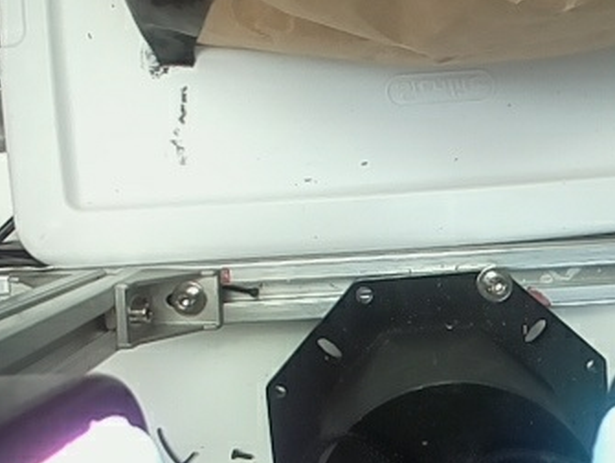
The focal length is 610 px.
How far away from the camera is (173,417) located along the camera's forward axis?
0.294 metres

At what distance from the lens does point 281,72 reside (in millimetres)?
281

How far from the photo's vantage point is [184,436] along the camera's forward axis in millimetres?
294

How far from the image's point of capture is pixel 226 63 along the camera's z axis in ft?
0.930
